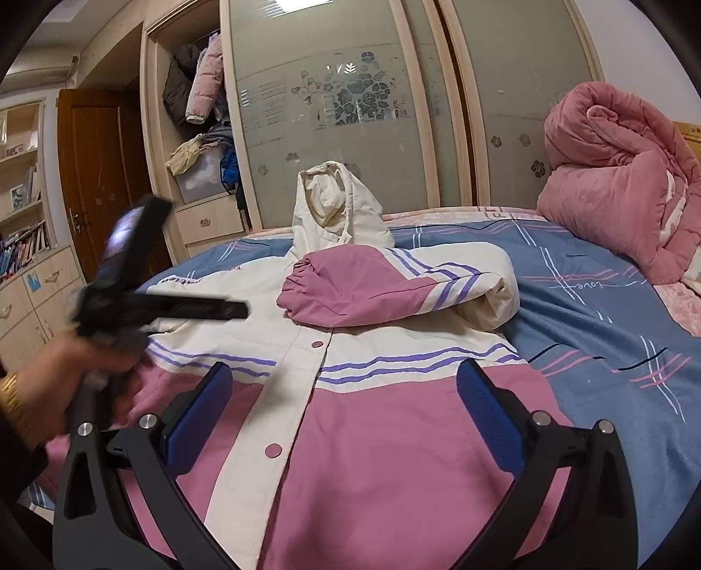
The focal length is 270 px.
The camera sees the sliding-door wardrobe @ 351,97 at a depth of 88.1 centimetres.
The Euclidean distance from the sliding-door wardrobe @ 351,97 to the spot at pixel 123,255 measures 104.1 centimetres.
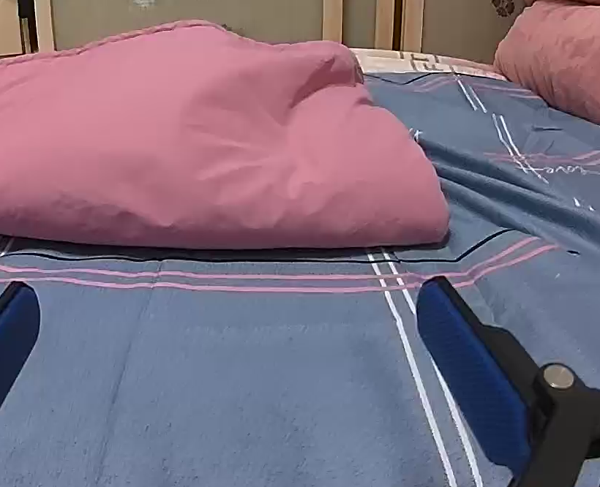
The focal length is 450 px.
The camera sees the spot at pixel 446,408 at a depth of 23.0 centimetres.
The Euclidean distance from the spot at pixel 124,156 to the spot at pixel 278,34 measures 88.1 centimetres.
